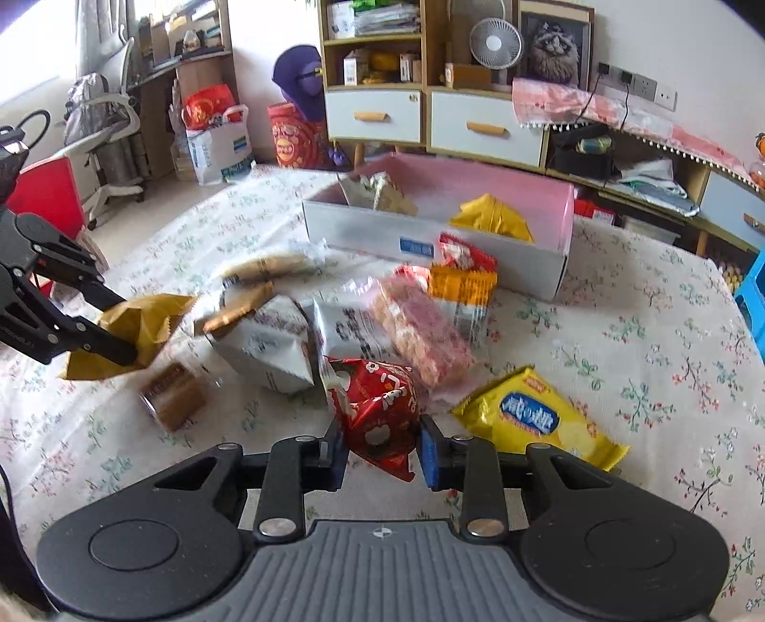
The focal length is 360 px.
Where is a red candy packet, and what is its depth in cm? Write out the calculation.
Location: (373, 398)
Edge pixels: (363, 458), (373, 361)
Span in the image = √((373 - 363)² + (458 - 361)²) = 98 px
True span ≈ 3.7 cm
Distance = focal length · true span / span in the image = 360 · 3.7 / 98 = 13.6 cm
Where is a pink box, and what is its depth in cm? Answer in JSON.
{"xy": [439, 184], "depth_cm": 44.6}
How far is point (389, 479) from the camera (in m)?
0.174
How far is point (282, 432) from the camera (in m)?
0.199
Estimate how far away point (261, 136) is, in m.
1.578
